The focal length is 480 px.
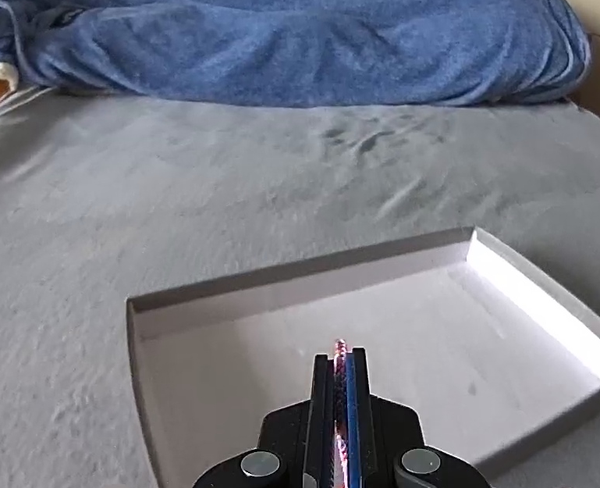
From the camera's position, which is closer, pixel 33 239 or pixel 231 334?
pixel 231 334

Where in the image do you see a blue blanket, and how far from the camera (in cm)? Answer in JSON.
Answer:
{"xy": [303, 48], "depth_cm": 90.6}

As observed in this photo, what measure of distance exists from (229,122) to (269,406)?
1.897 ft

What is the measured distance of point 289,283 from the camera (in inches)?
13.62

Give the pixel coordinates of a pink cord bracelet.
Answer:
[341,442]

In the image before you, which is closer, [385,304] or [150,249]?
[385,304]

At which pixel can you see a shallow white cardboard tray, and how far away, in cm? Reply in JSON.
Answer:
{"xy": [506, 313], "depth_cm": 34.9}

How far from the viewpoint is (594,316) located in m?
0.292

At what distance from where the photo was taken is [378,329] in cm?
33.4

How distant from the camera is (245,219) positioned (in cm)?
47.7

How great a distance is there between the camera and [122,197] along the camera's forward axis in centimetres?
50.6

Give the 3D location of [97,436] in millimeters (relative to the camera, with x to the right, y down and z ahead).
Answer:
(-119, 110, 247)

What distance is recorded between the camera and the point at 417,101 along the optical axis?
94.3 centimetres

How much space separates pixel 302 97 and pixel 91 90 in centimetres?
42.7

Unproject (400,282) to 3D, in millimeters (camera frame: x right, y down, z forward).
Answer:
(81, 31, 380)

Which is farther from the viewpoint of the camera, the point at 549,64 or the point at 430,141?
the point at 549,64

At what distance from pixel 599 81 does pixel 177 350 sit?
181.4 cm

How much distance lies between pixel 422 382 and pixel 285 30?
31.90 inches

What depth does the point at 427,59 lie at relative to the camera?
0.938m

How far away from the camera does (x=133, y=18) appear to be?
34.48 inches
